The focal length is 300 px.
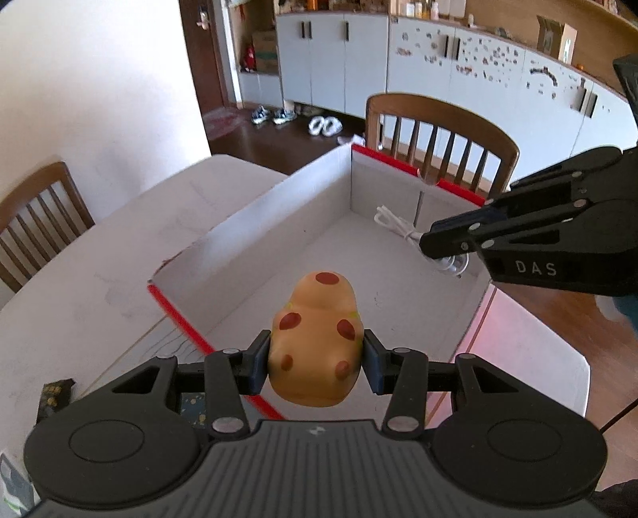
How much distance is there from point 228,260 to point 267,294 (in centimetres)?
7.1

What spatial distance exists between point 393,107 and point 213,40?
230.6 centimetres

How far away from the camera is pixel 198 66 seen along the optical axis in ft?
6.846

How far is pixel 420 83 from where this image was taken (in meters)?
1.464

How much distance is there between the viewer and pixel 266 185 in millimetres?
467

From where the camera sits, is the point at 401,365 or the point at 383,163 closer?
the point at 401,365

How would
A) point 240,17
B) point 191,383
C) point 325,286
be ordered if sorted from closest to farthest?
point 191,383 → point 325,286 → point 240,17

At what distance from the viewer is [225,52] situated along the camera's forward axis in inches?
80.96

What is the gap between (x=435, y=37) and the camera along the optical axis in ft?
3.936

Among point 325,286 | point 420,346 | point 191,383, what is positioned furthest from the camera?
point 420,346

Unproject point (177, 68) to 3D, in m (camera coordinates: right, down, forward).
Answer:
(-0.419, -0.584, 0.669)

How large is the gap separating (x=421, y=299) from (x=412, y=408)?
269 millimetres

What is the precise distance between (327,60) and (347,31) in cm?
28.4

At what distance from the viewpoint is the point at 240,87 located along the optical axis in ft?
7.769

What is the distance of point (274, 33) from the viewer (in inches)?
69.92

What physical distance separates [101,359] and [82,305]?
10.4 centimetres

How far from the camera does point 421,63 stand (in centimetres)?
136.8

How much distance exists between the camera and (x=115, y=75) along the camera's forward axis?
552 millimetres

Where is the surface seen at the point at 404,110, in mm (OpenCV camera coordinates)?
(243, -439, 738)

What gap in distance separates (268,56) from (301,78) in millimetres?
392

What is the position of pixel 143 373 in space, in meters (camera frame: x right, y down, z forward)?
(-0.055, 0.034, 0.078)

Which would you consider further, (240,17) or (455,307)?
(240,17)
